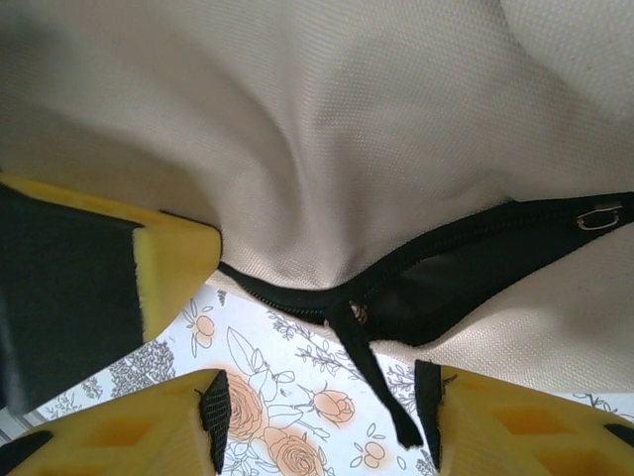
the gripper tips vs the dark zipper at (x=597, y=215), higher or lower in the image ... lower
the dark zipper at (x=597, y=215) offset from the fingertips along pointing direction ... 24 mm
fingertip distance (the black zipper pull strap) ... 38 mm
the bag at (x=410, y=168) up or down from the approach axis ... up
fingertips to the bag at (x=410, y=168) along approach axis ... 34 mm
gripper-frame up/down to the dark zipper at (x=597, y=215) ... 34 mm up
